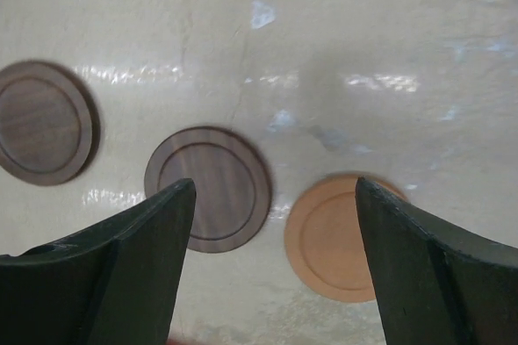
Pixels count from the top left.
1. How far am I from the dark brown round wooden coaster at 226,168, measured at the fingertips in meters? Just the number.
0.089
